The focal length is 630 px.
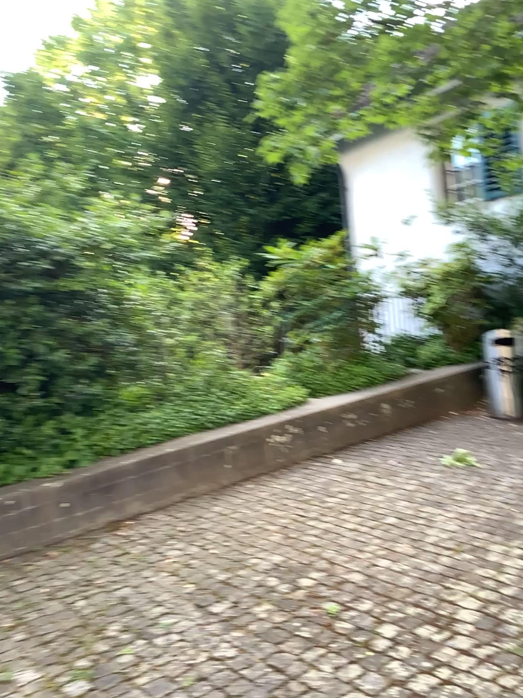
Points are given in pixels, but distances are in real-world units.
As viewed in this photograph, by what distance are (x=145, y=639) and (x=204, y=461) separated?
7.95 feet

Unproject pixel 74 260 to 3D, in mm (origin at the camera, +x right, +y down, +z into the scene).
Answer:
(-1275, -602, 4285)

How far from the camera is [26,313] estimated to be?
4127 mm

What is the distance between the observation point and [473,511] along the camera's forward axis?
3.64 metres

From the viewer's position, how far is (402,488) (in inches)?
166

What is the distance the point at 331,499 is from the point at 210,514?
0.80 m

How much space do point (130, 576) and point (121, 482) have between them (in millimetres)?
1371

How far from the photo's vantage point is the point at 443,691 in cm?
205

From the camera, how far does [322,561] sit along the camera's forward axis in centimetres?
315

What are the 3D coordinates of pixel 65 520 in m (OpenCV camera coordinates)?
(-1.25, 1.09, 4.02)

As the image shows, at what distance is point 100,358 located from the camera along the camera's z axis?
4.78 meters

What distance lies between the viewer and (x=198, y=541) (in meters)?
3.59

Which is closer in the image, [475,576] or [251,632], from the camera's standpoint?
[251,632]

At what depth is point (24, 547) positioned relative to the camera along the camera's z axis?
3706mm

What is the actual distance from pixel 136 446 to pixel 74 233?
1663 mm

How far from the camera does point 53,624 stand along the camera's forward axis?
9.03ft

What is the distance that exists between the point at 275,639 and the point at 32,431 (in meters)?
2.57

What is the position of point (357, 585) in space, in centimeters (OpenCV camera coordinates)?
(44, 107, 286)

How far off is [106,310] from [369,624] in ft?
10.0
